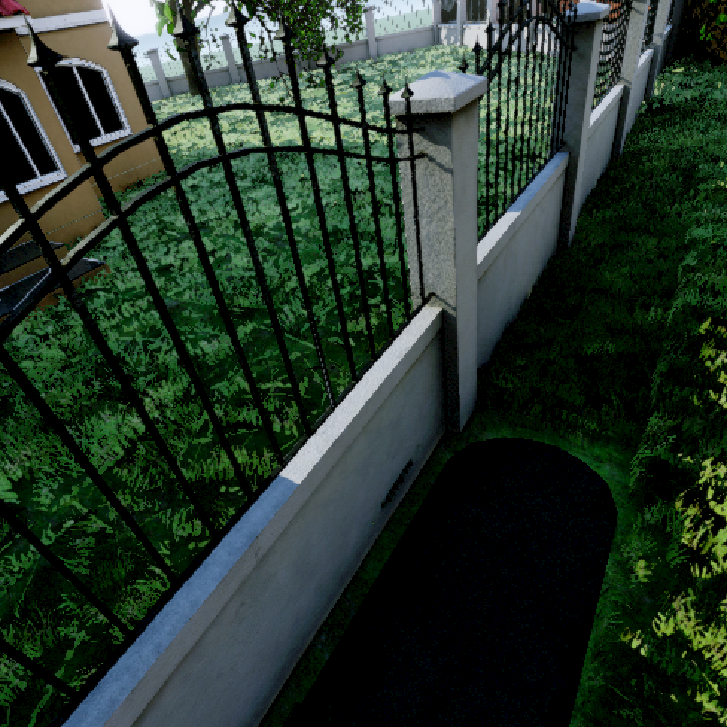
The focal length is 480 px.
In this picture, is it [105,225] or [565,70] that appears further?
[565,70]

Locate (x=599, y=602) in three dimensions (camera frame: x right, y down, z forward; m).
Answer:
(1.39, 1.42, 2.78)

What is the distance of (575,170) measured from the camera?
5.85 meters

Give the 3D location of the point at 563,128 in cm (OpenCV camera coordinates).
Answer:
(226, -264, 552)

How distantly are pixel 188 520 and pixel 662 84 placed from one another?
14373mm

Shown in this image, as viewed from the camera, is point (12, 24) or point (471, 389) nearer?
point (471, 389)

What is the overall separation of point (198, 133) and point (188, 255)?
34.5ft

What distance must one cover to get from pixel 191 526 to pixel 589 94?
19.7 ft

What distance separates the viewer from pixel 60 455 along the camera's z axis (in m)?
4.34

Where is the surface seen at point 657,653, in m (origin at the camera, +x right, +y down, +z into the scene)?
(1.59, 1.57, 2.53)

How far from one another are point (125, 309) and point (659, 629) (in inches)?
255

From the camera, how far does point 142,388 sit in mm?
4767

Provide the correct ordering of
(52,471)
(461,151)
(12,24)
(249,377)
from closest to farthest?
1. (249,377)
2. (461,151)
3. (52,471)
4. (12,24)

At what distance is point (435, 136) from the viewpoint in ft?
8.97

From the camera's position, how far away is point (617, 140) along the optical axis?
340 inches

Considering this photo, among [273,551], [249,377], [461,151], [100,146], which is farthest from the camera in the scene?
[100,146]

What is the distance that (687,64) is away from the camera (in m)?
12.6

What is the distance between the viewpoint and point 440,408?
3.86 metres

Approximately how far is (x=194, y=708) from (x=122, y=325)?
4.84 meters

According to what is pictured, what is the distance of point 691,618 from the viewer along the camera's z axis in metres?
2.46

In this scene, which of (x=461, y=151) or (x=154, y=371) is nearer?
(x=461, y=151)

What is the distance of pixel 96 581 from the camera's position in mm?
3218

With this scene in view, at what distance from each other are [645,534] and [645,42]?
1062cm
